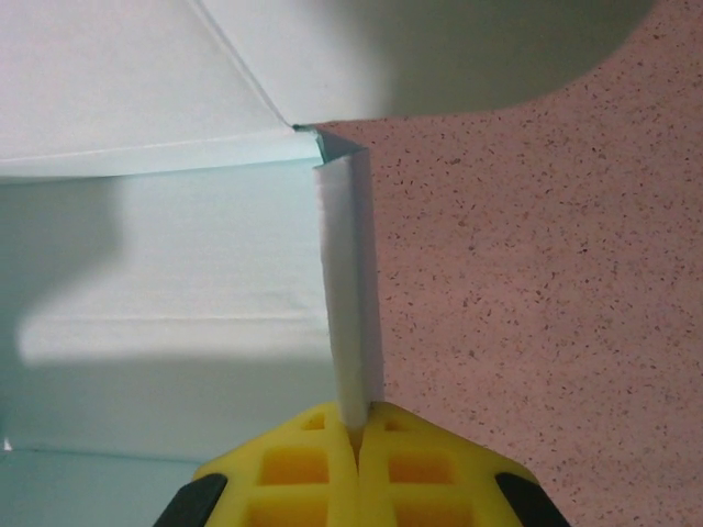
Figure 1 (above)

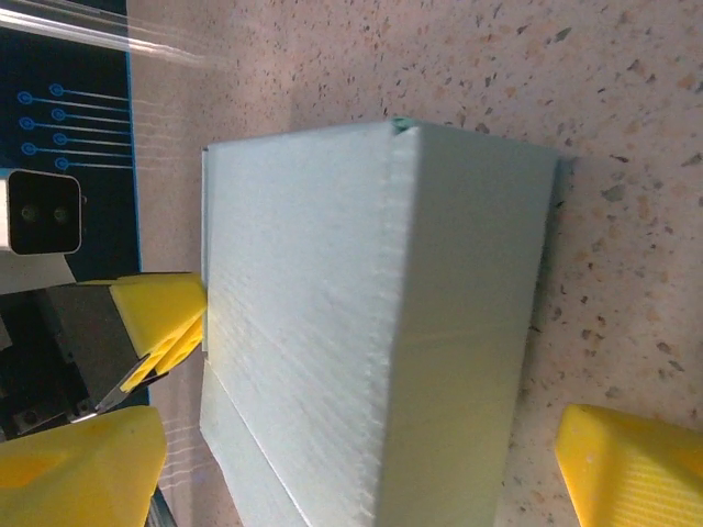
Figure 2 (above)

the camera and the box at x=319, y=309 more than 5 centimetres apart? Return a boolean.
true

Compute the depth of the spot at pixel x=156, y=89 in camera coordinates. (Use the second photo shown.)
around 47.5 centimetres

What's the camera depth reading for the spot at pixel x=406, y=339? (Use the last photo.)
around 8.0 centimetres

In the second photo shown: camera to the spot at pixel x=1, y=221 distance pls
around 20.4 centimetres

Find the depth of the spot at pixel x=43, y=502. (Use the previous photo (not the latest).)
around 14.0 centimetres

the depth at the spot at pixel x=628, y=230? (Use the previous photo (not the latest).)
around 28.4 centimetres

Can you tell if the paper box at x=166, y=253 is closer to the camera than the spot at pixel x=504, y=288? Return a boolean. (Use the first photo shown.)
true

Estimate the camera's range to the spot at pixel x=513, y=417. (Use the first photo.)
around 26.0 centimetres

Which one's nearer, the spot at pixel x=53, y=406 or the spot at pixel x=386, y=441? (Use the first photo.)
the spot at pixel x=386, y=441

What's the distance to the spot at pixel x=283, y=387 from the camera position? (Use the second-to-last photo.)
around 14.4 centimetres

